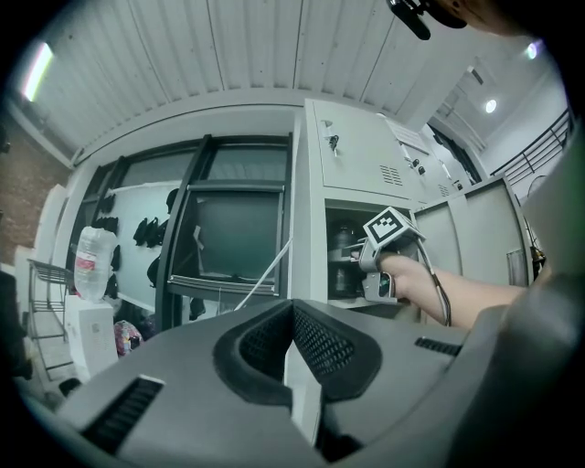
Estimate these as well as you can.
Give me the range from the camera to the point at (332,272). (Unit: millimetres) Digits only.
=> 291
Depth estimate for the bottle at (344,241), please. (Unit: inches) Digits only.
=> 12
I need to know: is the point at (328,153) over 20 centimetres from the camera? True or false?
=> True.
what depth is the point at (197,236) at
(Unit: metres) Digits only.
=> 1.16
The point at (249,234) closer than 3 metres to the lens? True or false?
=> True.
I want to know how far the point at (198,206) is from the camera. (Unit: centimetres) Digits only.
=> 117
